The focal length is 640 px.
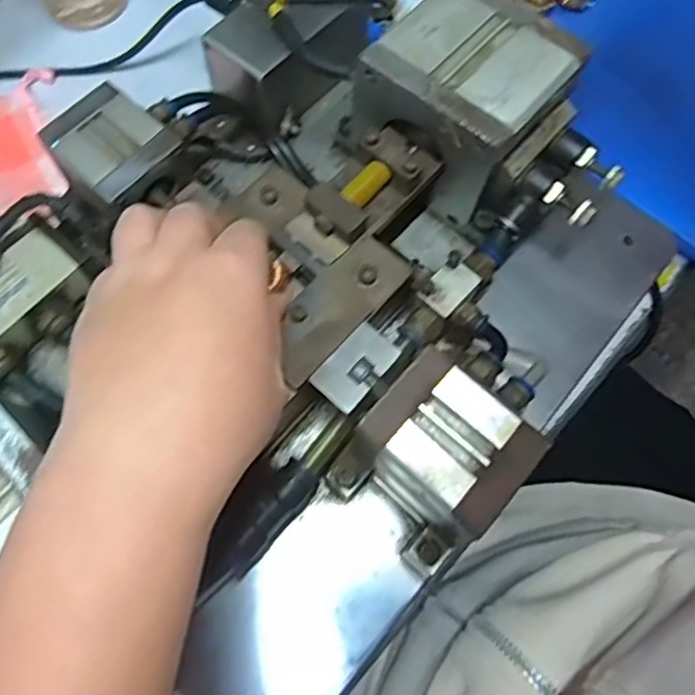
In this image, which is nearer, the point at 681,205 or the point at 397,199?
the point at 397,199

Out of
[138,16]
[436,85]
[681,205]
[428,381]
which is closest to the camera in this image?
[428,381]

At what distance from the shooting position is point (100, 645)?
174mm

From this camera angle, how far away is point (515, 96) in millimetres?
326

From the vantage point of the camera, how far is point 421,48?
0.33 metres

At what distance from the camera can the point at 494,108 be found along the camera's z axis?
1.060 ft

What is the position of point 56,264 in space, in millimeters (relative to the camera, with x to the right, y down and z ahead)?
(-167, -47, 349)

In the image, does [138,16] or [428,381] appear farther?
[138,16]

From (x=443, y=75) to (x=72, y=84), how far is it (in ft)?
1.05

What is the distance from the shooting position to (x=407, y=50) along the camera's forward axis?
1.091ft

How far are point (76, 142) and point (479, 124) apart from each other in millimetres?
215

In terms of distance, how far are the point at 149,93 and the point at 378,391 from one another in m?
0.35

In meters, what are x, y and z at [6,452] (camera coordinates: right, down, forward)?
(-0.139, 0.042, 0.258)

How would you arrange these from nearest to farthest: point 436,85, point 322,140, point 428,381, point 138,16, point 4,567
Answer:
point 4,567 < point 428,381 < point 436,85 < point 322,140 < point 138,16

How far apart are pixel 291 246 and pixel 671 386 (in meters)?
0.98

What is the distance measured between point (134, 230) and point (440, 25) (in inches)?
8.17

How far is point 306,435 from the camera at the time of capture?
361mm

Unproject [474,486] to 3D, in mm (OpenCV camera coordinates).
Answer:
(51, 55, 278)

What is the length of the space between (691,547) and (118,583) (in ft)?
0.92

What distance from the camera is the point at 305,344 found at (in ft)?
1.01

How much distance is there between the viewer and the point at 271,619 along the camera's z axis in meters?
0.58

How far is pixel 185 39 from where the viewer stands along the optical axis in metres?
0.49
